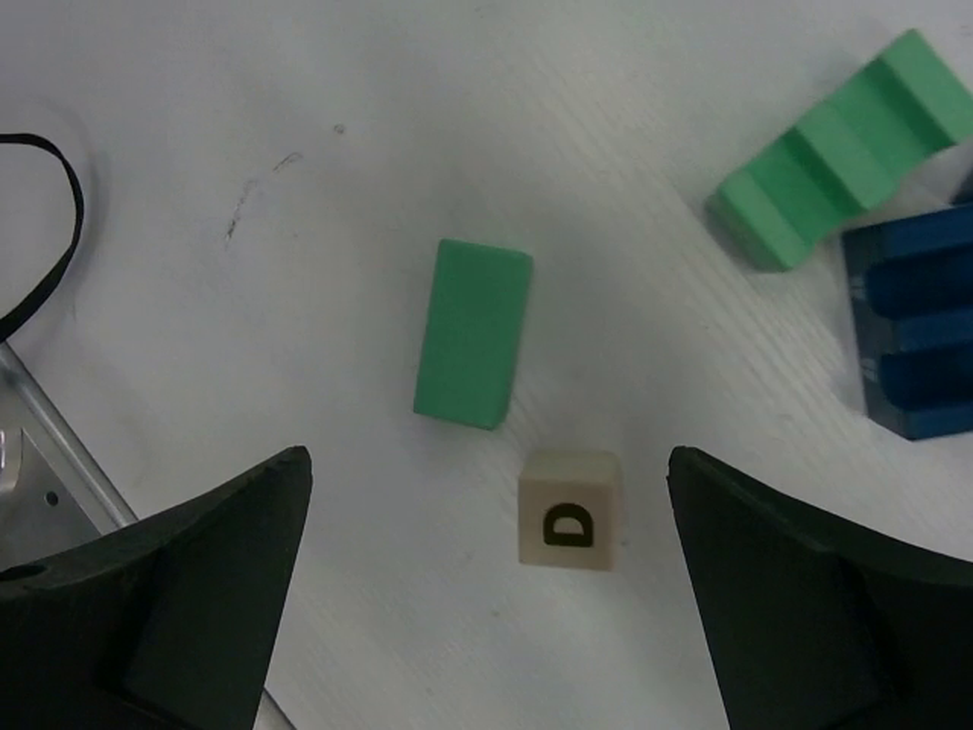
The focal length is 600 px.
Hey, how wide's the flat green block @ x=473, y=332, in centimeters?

Maybe 3.0 cm.

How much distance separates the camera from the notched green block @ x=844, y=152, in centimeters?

Depth: 14.7 cm.

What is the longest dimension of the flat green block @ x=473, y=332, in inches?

Somewhere around 2.2 in.

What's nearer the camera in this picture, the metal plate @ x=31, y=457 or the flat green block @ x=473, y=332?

The closer one is the flat green block.

